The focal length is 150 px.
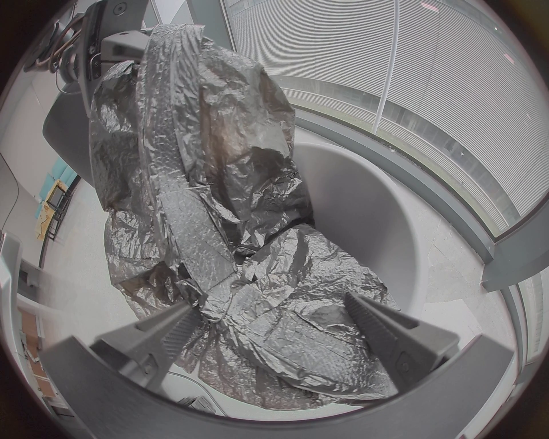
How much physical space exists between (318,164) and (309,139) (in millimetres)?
416

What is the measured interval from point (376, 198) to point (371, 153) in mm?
371

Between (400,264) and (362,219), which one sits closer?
(400,264)

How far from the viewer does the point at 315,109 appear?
1.700 feet

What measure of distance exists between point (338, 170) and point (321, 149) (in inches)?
1.19

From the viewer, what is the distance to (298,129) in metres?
0.536

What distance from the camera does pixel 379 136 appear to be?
386 millimetres

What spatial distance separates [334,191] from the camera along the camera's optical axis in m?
0.173

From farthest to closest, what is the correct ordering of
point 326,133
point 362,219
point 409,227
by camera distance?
1. point 326,133
2. point 362,219
3. point 409,227

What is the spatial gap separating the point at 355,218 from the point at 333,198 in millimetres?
38

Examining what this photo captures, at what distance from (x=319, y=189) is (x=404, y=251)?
4.66 inches

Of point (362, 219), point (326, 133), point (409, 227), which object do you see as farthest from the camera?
point (326, 133)

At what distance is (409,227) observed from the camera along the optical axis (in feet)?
0.343

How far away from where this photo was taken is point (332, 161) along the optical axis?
0.487ft

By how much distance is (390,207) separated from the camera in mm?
123

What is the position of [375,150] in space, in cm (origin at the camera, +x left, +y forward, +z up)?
(-31.3, 37.5, 21.8)

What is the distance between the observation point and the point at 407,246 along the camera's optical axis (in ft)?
0.345

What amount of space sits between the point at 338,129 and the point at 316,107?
0.181m

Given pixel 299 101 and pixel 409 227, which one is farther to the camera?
pixel 299 101

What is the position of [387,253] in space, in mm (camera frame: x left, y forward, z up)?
(-120, 132, -35)

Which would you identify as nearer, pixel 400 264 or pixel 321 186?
pixel 400 264

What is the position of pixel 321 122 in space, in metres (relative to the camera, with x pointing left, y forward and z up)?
(-0.176, 0.478, 0.367)

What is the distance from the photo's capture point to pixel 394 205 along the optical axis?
118 mm
